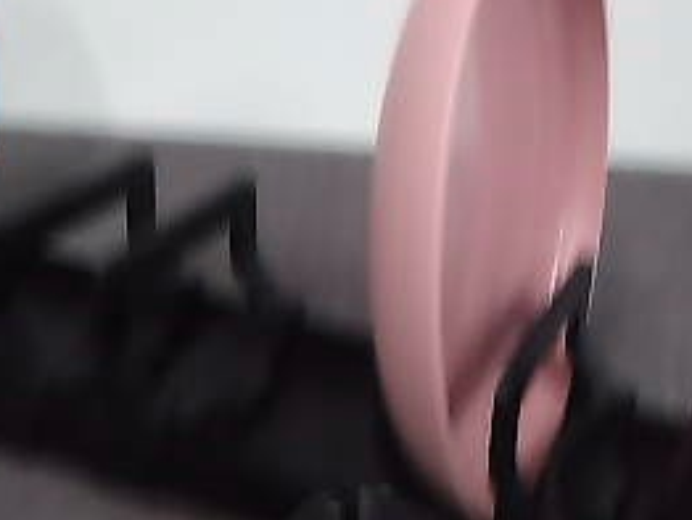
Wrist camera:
### I'd like to know the distance between pixel (x=534, y=249) and pixel (x=529, y=83).
A: 89 millimeters B: 44 millimeters C: 31 millimeters D: 63 millimeters
D

### Tell me the distance from the camera to pixel (x=331, y=157).
A: 728 millimeters B: 1142 millimeters C: 465 millimeters
A

### Find the depth of pixel (x=534, y=249).
A: 262 millimeters B: 160 millimeters C: 429 millimeters D: 702 millimeters
C

### Is the camera more than 200 millimeters away from pixel (x=19, y=497)?
A: Yes B: No
A

